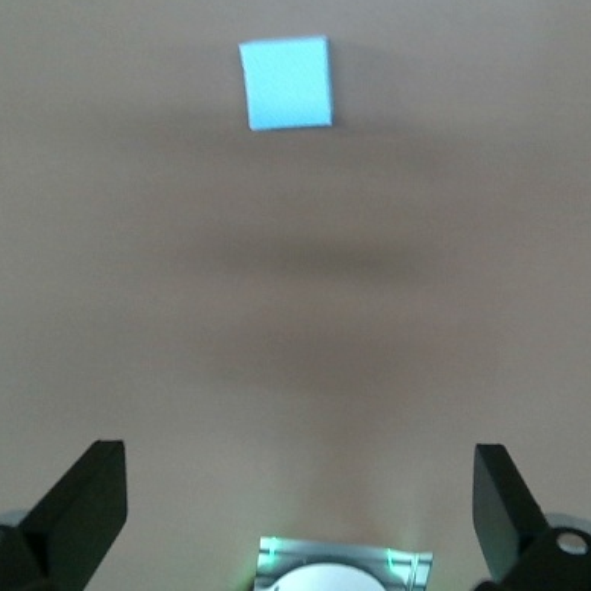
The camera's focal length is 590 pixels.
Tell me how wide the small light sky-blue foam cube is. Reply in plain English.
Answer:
Maybe 61mm.
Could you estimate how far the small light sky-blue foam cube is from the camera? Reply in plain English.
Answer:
426mm from the camera.
